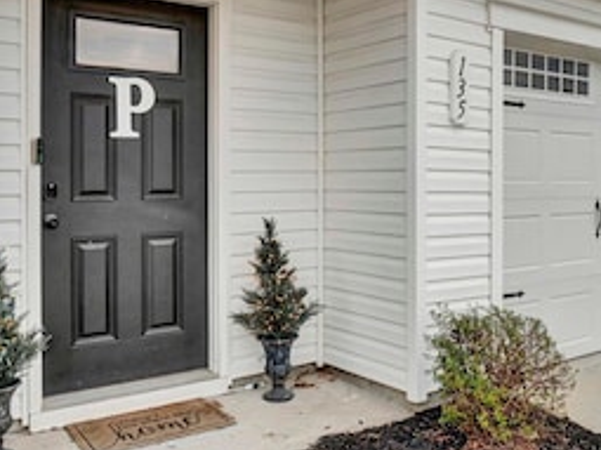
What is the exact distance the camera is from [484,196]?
4.15m

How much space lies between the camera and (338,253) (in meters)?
4.48

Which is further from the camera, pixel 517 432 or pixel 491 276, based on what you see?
pixel 491 276

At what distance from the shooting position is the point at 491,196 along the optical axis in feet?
13.7

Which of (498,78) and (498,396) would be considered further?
(498,78)

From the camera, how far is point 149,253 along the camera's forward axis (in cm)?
413

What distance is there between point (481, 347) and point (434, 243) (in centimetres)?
67

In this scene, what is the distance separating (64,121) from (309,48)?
1.56m

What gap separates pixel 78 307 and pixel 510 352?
231cm

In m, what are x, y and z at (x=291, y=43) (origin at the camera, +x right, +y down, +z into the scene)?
(-0.05, -1.17, 4.40)

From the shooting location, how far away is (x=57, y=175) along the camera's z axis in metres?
3.85

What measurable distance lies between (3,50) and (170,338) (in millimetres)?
1803

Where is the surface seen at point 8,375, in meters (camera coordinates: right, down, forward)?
(-1.25, 0.65, 3.29)

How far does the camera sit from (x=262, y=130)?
14.2 feet

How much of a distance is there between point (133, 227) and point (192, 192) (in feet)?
1.29

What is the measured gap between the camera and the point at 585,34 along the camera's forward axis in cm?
458

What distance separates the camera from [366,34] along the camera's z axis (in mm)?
4166

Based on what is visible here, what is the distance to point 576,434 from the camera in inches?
141

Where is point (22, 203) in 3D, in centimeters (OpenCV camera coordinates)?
(-137, -12, 370)

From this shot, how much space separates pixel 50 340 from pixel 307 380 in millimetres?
1519
